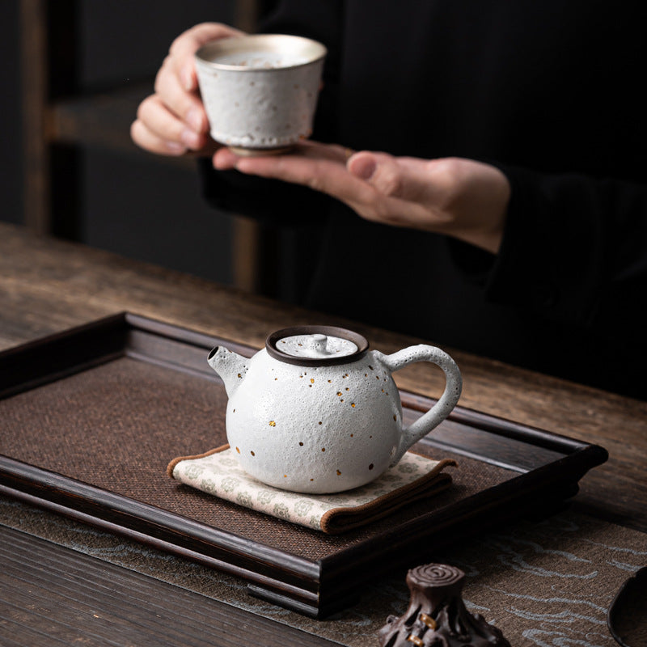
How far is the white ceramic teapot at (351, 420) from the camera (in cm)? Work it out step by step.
Edge pixels: (208, 364), (457, 366)
Real span ≈ 13.5 cm
Span in the image = sqrt((457 - 208)^2 + (366 - 364)^2) = 249 px
Focal length ≈ 2730 px
Depth = focal length * real span / span in the image = 2730 * 13.5 / 249 = 148.0 cm
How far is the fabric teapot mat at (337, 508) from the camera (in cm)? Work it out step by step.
Edge pixels: (168, 472), (451, 483)
Real span ≈ 15.5 cm
Span in the image = sqrt((451 - 168)^2 + (483 - 472)^2) = 283 px
Depth = focal length * real span / span in the image = 2730 * 15.5 / 283 = 149.5 cm
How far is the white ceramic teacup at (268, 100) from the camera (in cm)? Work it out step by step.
Edge pixels: (195, 65), (324, 65)
Real span ≈ 8.4 cm
Span in the image = 324 - 195 = 129 px
Depth = focal length * real span / span in the image = 2730 * 8.4 / 129 = 177.8 cm
